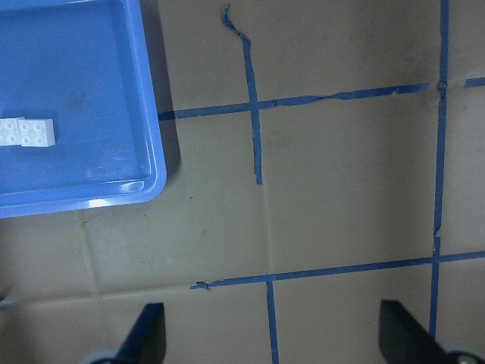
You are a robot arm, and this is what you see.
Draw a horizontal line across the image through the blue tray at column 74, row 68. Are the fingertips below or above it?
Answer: Below.
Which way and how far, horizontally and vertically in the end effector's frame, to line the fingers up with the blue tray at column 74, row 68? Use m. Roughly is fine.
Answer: Left 0.22 m, up 0.17 m.
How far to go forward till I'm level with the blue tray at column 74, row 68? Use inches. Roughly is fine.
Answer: Approx. 11 in.
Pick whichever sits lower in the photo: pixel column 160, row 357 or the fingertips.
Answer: Pixel column 160, row 357.
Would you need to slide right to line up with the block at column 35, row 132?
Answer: No.
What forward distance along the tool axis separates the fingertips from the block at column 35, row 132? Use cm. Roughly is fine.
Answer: Approx. 27 cm.
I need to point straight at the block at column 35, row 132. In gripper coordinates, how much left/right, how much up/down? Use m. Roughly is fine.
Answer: Left 0.26 m, up 0.09 m.
